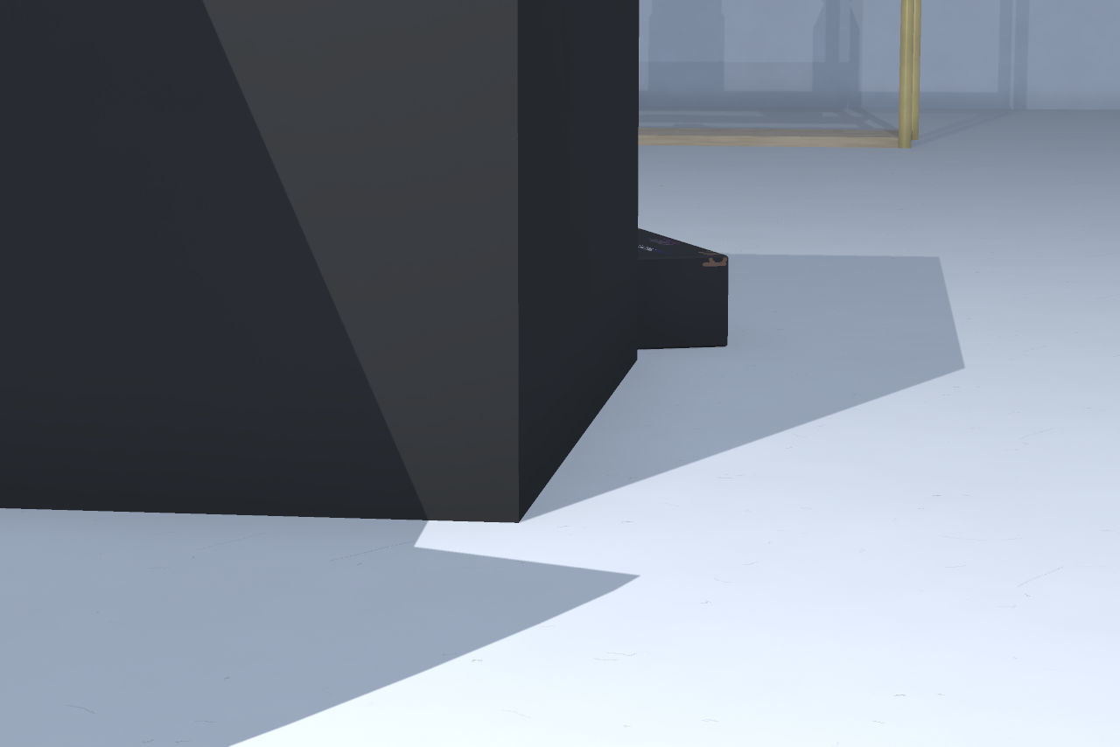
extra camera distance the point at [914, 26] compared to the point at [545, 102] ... 190.8 centimetres.
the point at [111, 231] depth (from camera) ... 61.4 centimetres.
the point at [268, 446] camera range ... 61.7 centimetres.
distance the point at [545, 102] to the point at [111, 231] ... 12.2 centimetres.
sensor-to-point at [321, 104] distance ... 60.2 centimetres.
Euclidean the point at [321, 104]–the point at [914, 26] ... 202.3 centimetres.
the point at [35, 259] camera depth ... 61.8 centimetres.
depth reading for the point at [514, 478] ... 60.9 centimetres.
